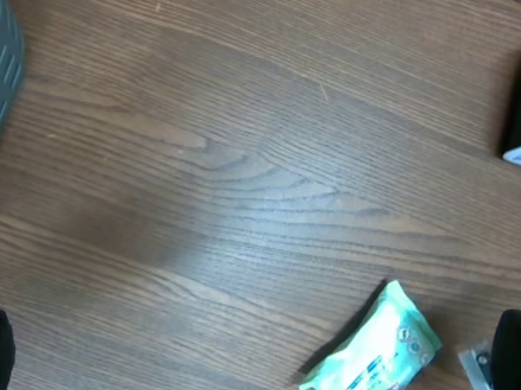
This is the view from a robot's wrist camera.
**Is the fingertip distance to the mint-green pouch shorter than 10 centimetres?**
no

